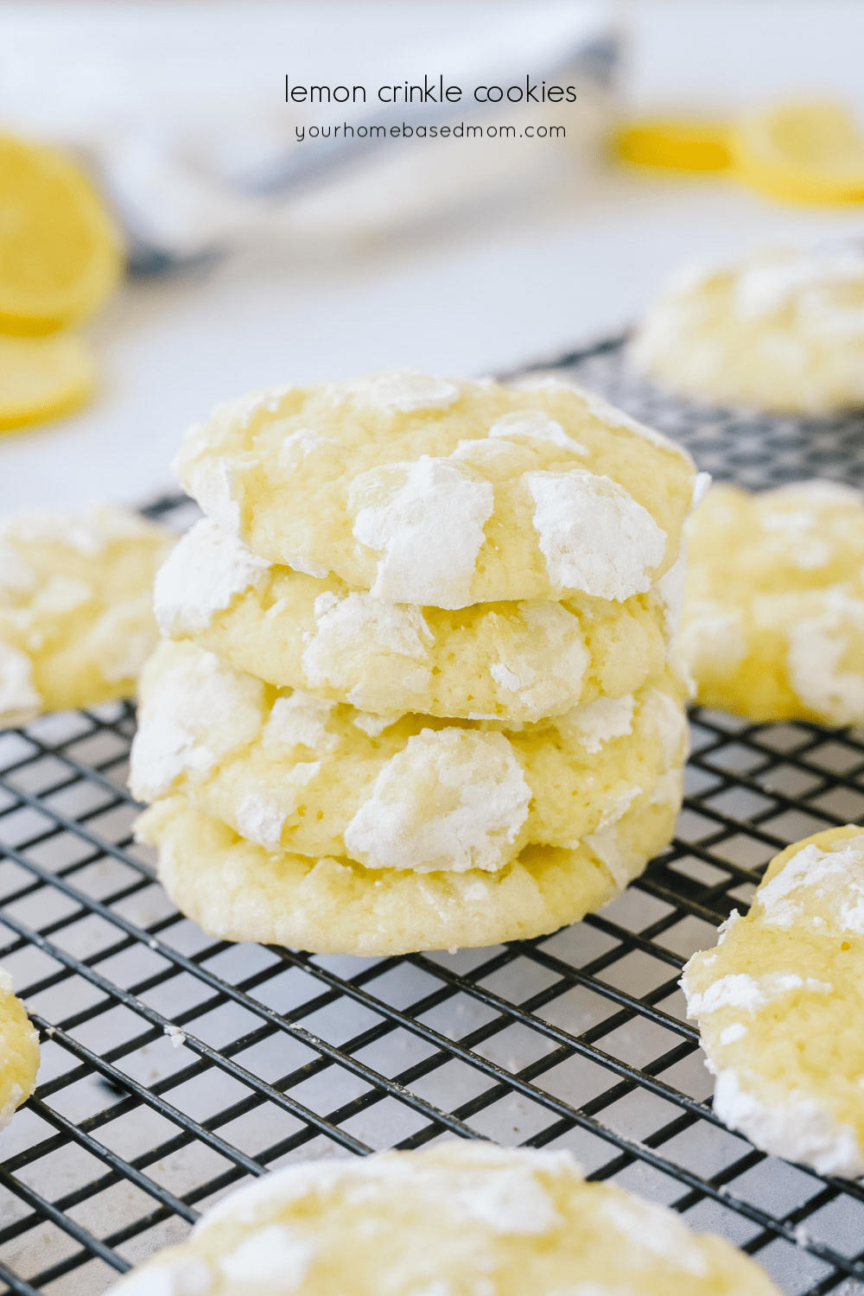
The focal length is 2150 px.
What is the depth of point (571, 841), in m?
0.292
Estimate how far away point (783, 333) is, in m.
0.464
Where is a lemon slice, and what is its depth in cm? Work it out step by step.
Pixel: (674, 144)
Edge pixels: (613, 140), (728, 148)
Size in the image = sqrt((728 - 613)^2 + (148 - 140)^2) = 115 px
True size: about 3.7 cm
Distance = focal length * true size / size in the image = 2150 * 3.7 / 115 = 69.2 cm
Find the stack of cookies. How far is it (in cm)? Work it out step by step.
Pixel: (417, 666)
Edge pixels: (272, 941), (557, 381)
Size in the image = sqrt((557 - 272)^2 + (941 - 381)^2) = 628 px
True size: about 8.4 cm
Distance = focal length * true size / size in the image = 2150 * 8.4 / 628 = 28.8 cm
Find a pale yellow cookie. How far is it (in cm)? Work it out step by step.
Pixel: (394, 769)
Edge pixels: (134, 749), (677, 788)
Size in the image = sqrt((677 - 134)^2 + (788 - 749)^2) = 544 px
True size: about 7.4 cm
Distance = focal length * true size / size in the image = 2150 * 7.4 / 544 = 29.2 cm
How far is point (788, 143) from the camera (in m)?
0.623
